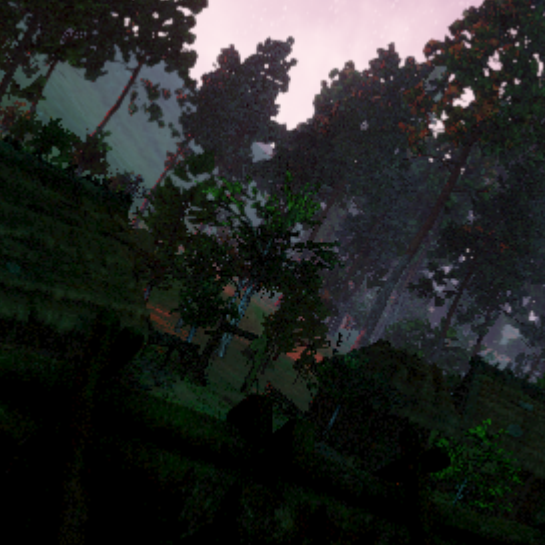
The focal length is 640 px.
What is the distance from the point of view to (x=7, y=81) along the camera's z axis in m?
56.4

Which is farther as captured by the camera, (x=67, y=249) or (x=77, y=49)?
(x=77, y=49)

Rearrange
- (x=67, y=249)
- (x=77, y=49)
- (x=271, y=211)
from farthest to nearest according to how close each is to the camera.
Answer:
(x=77, y=49) → (x=271, y=211) → (x=67, y=249)

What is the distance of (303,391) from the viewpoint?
168ft

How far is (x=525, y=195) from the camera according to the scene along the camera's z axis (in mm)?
73010

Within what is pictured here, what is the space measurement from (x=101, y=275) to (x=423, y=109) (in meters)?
57.5

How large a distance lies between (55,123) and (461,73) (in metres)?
57.0

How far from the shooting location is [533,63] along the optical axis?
6878 centimetres

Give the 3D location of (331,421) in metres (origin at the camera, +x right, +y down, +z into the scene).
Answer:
(3.28, 8.31, 36.24)

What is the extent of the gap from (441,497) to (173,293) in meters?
32.0

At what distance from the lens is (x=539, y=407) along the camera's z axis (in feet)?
136

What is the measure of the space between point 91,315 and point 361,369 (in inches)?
814

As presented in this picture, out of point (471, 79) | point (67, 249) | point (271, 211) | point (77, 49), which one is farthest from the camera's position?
point (471, 79)

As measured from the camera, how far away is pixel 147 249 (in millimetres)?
59802

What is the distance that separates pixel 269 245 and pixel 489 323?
4020 centimetres

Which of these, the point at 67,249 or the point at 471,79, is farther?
the point at 471,79

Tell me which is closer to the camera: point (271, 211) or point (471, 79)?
point (271, 211)

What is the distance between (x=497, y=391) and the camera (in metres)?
41.9

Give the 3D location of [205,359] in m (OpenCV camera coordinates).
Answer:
(-3.96, 5.05, 37.86)

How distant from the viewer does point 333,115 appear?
75768mm

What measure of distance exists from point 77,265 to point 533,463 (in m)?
29.8

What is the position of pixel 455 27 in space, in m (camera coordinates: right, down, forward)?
(21.85, -29.44, 75.22)

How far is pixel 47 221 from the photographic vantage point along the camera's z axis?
22.4 metres
